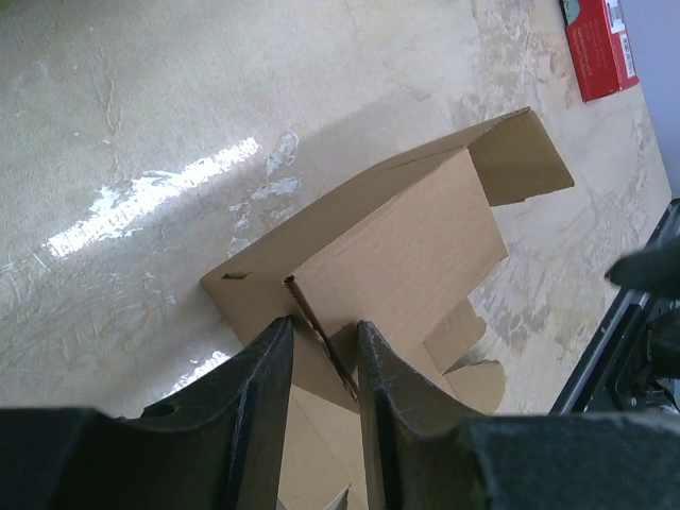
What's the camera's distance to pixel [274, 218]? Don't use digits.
Twenty-four centimetres.

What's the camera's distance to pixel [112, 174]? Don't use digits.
Nineteen centimetres.

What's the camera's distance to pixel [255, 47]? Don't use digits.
Twenty-four centimetres.

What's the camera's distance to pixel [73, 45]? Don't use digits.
Nineteen centimetres.

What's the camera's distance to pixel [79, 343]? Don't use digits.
Eighteen centimetres.

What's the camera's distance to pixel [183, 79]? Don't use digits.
Twenty-one centimetres.

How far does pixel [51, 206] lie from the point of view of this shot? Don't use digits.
Eighteen centimetres.

